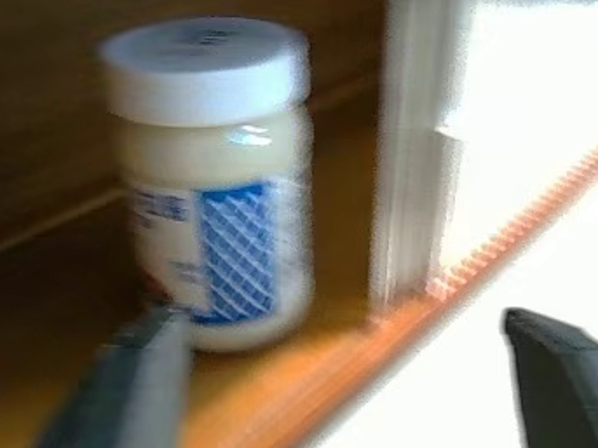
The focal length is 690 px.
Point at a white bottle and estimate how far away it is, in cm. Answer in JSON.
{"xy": [206, 93], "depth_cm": 17.7}
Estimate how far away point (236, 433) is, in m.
0.187
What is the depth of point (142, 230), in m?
0.205
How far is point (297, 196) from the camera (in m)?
0.211
